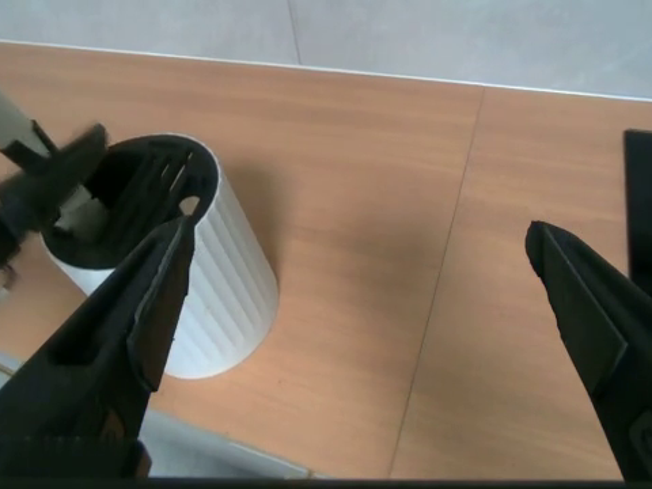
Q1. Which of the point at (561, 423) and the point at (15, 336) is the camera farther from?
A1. point at (15, 336)

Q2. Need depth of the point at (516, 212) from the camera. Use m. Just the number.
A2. 0.526

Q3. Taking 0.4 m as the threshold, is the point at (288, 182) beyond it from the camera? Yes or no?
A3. yes

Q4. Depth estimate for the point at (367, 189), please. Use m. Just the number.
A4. 0.585

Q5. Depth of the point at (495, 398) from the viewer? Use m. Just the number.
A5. 0.400

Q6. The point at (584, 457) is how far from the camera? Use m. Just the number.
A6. 0.361

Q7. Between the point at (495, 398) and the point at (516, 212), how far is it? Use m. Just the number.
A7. 0.231

